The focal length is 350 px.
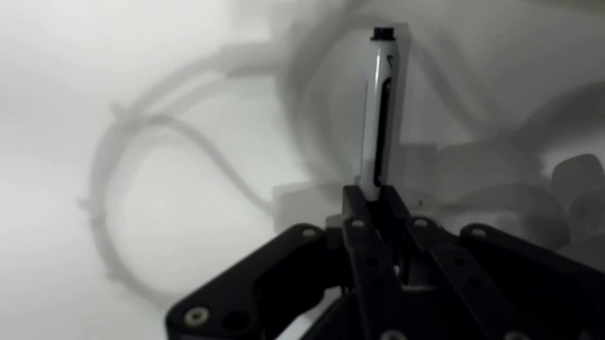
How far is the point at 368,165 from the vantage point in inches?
6.38

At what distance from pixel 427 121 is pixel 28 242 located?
0.235 m

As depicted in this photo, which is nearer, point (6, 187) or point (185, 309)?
point (185, 309)

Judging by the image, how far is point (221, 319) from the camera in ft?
0.273

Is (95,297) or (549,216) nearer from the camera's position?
(549,216)

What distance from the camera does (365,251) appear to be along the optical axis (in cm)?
10.2

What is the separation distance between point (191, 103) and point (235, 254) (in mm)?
89

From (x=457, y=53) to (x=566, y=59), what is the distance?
0.046 metres

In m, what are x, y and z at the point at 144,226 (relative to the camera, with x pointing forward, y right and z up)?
(0.196, -0.091, -0.031)

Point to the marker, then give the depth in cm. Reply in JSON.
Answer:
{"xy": [380, 113], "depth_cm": 15.4}

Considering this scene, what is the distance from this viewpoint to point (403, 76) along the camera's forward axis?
15.6 cm

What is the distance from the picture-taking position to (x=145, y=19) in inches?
6.01

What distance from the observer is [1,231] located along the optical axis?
0.203 meters

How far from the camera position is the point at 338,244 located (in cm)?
12.3

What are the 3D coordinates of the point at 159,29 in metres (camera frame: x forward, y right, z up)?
(0.154, -0.065, 0.063)

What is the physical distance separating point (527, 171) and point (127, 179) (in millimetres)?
204

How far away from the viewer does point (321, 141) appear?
0.170 m

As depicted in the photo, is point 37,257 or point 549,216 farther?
point 37,257
